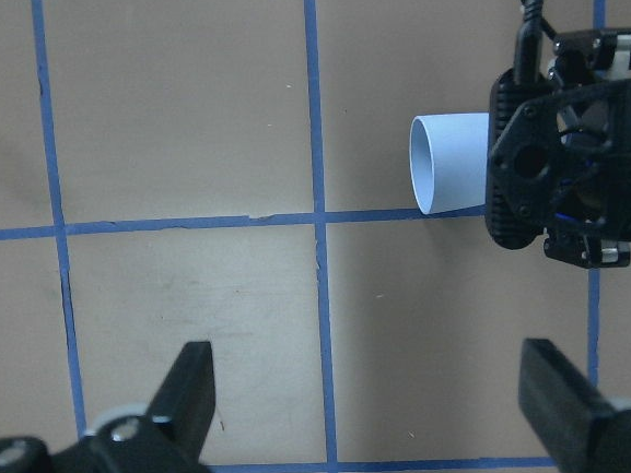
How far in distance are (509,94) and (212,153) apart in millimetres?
281

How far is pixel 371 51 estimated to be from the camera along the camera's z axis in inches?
17.17

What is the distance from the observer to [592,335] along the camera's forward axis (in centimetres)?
45.5

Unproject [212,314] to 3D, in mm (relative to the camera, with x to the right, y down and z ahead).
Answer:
(-95, 72, 479)

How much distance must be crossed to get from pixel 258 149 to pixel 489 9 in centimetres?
23.0

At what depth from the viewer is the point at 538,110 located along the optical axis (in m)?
0.217

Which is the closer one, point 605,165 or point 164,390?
point 164,390

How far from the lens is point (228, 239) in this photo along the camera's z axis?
46.8 cm

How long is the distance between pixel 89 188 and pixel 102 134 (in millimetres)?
50

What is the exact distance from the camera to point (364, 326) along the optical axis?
47.0cm

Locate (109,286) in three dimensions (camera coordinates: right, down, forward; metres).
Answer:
(-0.191, 0.047, 0.483)

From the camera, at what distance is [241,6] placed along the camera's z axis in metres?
0.439

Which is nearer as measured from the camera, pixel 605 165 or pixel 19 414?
pixel 605 165

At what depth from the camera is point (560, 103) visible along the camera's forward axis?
0.699ft

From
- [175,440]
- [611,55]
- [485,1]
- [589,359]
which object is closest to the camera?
[175,440]

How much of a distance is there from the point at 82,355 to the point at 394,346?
295 mm

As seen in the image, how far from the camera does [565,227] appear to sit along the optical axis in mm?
221

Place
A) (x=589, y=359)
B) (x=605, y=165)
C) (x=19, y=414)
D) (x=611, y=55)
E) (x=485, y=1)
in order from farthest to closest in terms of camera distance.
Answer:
(x=19, y=414) → (x=589, y=359) → (x=485, y=1) → (x=611, y=55) → (x=605, y=165)

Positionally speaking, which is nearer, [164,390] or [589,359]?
[164,390]

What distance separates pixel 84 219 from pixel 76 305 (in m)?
0.083

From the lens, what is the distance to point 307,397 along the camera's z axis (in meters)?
0.483

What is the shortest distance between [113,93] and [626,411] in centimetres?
45.9

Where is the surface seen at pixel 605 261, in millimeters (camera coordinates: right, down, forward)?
(169, 15, 294)
